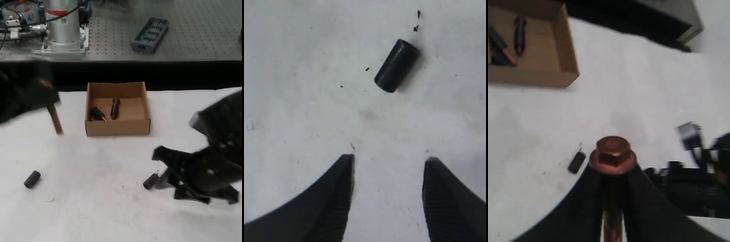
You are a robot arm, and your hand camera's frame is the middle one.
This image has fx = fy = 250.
| the black sleeve near [396, 66] actual length | 3.9 centimeters |
| the black sleeve near [396, 66] - width | 2.0 centimeters |
| range to the black sleeve near [396, 66] | 18.2 centimeters |
